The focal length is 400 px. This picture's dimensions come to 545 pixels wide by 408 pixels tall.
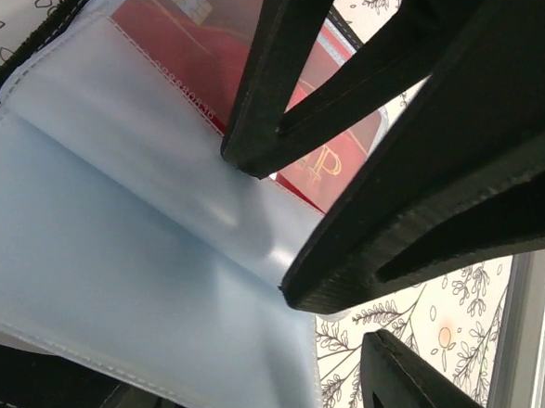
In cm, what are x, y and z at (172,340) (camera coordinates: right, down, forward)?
(-2.0, 2.7, 7.8)

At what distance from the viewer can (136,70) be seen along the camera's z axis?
3.60 inches

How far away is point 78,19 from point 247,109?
0.05 metres

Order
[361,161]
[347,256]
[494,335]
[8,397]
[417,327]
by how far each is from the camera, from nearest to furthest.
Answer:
[347,256]
[8,397]
[361,161]
[417,327]
[494,335]

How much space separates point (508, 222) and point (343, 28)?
0.366ft

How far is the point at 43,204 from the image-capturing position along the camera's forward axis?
0.07 m

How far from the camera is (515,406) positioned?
207 millimetres

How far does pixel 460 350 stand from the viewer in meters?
0.18

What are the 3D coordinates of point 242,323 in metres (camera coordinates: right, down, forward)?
(-0.007, 0.028, 0.094)

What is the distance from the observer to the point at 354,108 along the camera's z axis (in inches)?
4.03

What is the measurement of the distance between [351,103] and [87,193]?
65 mm

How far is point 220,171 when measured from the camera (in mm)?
99

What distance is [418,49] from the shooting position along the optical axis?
0.317 ft

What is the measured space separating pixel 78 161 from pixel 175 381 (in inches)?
1.91

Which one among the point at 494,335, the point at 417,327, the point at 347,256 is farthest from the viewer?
the point at 494,335

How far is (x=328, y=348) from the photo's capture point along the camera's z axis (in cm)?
13.9

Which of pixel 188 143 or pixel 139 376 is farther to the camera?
pixel 188 143

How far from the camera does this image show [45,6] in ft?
0.32

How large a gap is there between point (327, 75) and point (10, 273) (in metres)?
0.11

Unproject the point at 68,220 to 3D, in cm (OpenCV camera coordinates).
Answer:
(-3.9, 0.3, 7.5)

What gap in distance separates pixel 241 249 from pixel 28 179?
5.0 centimetres

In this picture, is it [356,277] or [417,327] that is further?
[417,327]

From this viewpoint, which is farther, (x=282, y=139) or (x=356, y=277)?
(x=282, y=139)
